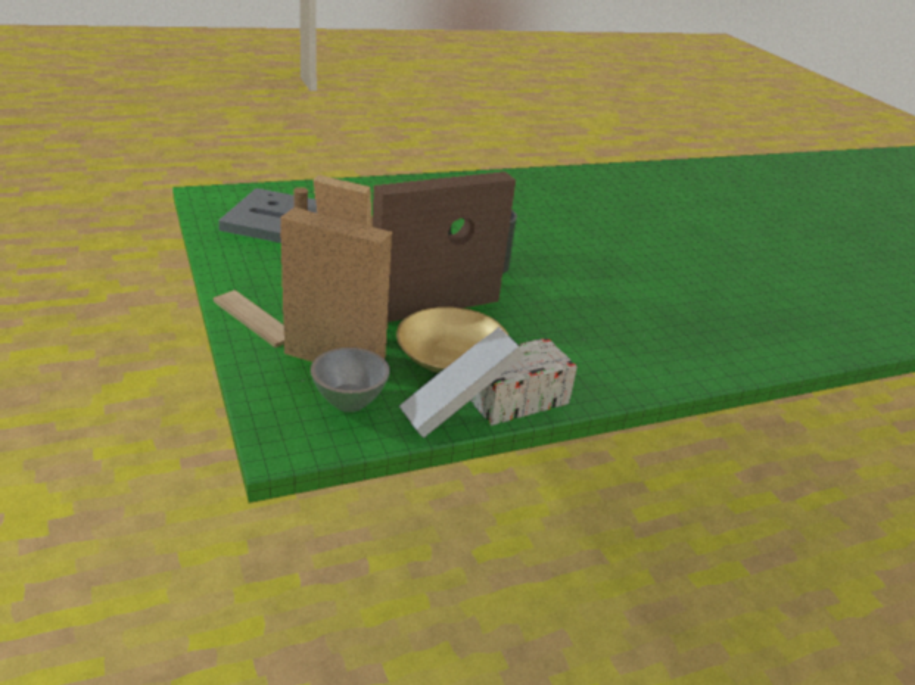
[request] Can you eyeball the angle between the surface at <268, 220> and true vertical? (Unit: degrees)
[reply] 85 deg
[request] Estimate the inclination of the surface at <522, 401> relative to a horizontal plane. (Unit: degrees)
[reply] 90 deg
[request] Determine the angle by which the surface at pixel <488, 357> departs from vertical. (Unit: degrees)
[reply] 56 deg
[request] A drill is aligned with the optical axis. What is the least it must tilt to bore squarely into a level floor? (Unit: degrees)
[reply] 56 deg
